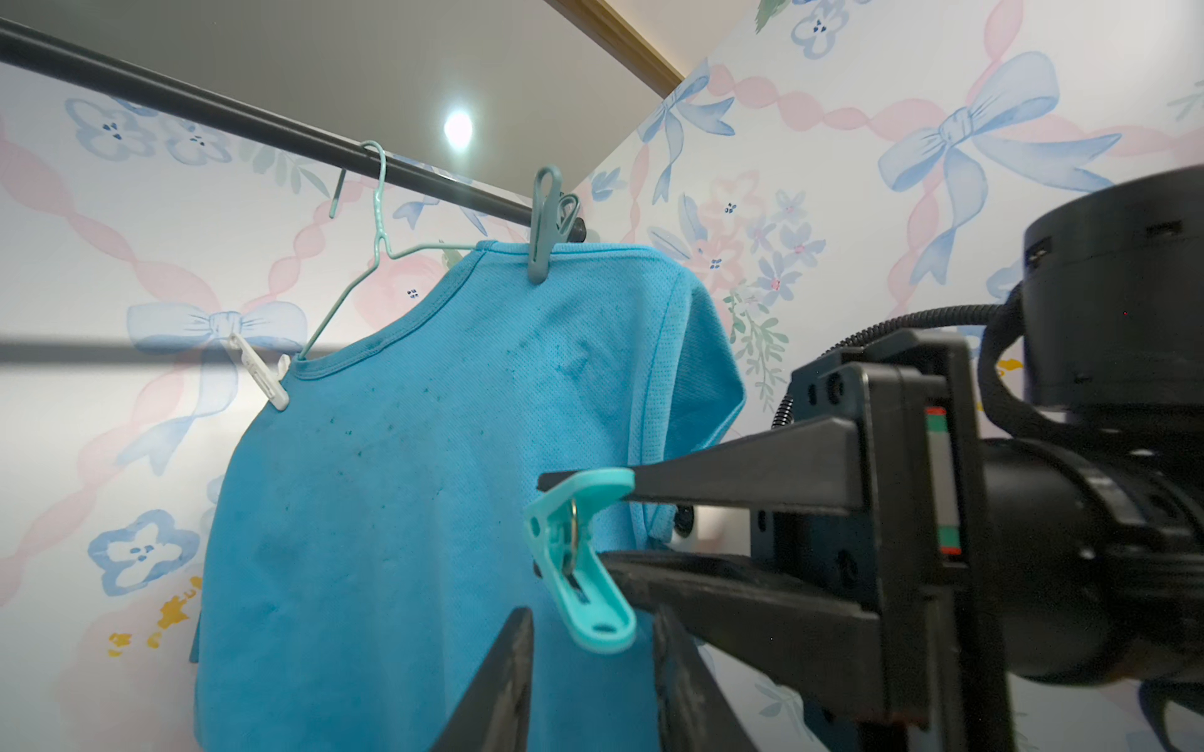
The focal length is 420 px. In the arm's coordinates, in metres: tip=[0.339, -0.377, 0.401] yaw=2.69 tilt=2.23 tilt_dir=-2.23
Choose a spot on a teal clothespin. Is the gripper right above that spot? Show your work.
Teal clothespin: pixel (554, 547)
Spot straight below the gripper: (594, 620)
Gap right in the picture ≈ -0.005 m
Gap up in the picture ≈ 0.001 m
Picture right, in the arm's axes = (cos(yaw), sin(yaw)) = (cos(2.69), sin(2.69)) = (-0.900, 0.436)
Picture up, in the arm's axes = (-sin(yaw), cos(yaw)) = (-0.436, -0.900)
Move = gap right · picture right + gap up · picture up = -0.005 · (-0.900, 0.436) + 0.001 · (-0.436, -0.900) = (0.004, -0.003) m
Goal = tip + move = (0.339, -0.377) + (0.004, -0.003) = (0.343, -0.380) m
Distance to move = √(0.004² + (-0.003)²) = 0.005 m
Lined up (within 0.02 m)? 0.005 < 0.02, so yes
